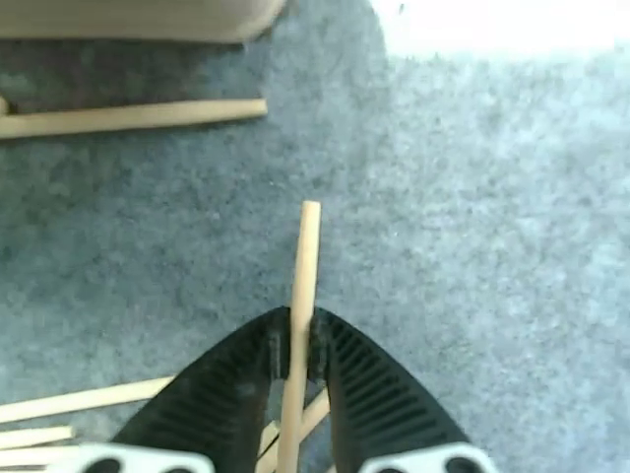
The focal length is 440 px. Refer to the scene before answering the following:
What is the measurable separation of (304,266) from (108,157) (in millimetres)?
64

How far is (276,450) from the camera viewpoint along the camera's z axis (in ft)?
0.45

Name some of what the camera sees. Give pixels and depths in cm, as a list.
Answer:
- held stick (307, 246): 12.5 cm

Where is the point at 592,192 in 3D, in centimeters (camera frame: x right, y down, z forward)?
(7.1, -1.2, 12.0)

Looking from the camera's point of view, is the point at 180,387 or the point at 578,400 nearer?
the point at 180,387

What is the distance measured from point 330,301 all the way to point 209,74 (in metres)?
0.07

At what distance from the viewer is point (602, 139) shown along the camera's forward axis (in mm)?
116

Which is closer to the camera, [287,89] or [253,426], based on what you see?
[253,426]

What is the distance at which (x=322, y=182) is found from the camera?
0.12 meters

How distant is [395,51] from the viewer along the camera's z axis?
11.5cm

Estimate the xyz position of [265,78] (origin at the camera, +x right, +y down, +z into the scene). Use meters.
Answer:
(-0.016, -0.042, 0.119)

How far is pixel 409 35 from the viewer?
0.374 ft

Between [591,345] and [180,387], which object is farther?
[591,345]

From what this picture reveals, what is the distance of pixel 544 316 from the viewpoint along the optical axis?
12.8cm

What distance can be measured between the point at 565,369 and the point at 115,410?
0.459 feet

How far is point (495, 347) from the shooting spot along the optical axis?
0.430 feet

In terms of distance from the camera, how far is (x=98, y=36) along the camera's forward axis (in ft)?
0.38

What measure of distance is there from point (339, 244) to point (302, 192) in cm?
1.8
